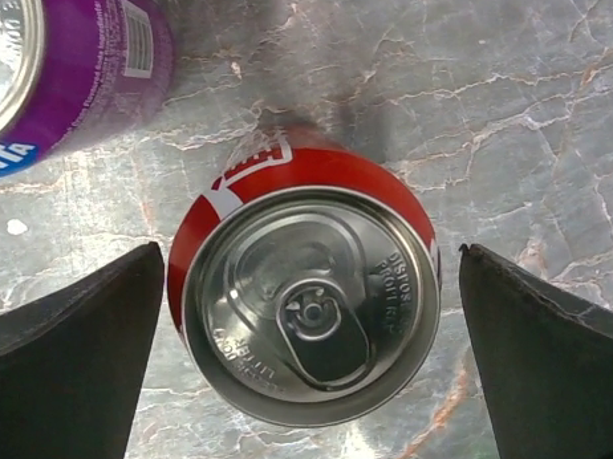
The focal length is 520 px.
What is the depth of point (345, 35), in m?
0.207
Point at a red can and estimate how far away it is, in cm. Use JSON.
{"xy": [304, 285], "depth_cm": 10.8}
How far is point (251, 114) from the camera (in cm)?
21.0
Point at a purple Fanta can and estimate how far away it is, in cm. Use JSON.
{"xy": [32, 53], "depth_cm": 9.3}
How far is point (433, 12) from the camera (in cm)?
20.8
